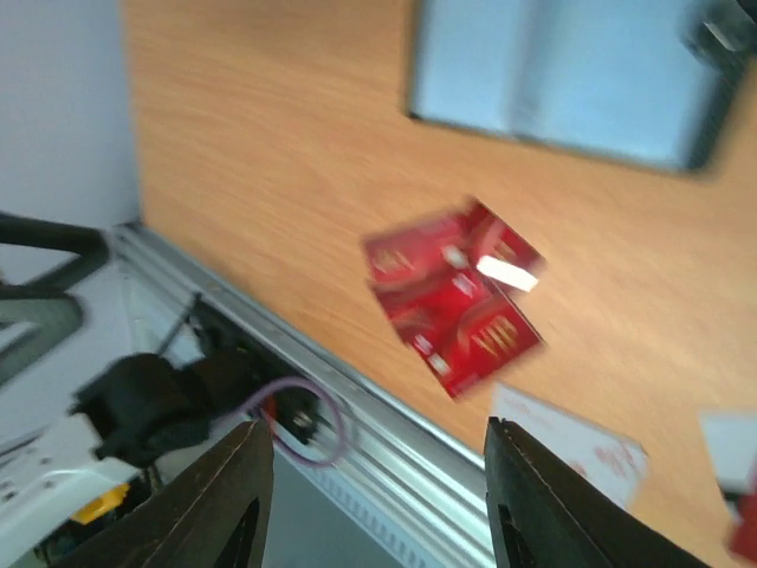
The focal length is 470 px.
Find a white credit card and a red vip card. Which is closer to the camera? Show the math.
White credit card: at (610, 460), depth ≈ 25.1 cm
Red vip card: at (492, 334), depth ≈ 27.8 cm
Compare the depths: 25.1 < 27.8
Answer: white credit card
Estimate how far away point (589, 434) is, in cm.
25.5
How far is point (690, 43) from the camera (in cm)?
16.9
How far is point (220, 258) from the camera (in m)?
0.474
